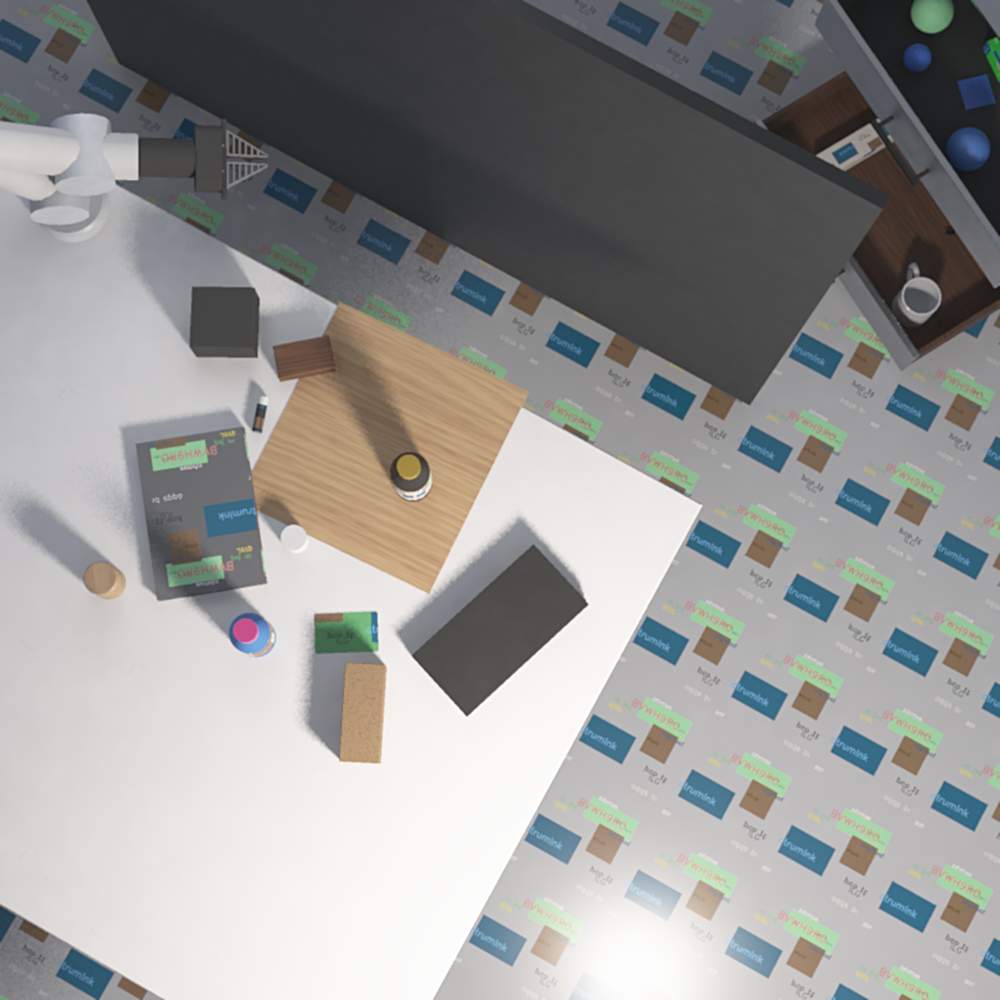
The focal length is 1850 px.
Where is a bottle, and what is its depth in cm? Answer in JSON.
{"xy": [252, 635], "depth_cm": 237.0}
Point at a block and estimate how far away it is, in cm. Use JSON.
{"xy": [304, 358], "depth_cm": 252.2}
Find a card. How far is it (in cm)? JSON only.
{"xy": [346, 632], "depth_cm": 248.9}
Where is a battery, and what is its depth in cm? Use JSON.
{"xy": [260, 414], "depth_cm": 252.1}
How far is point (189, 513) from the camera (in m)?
2.498
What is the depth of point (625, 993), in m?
3.187
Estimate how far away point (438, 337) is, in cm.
336.3
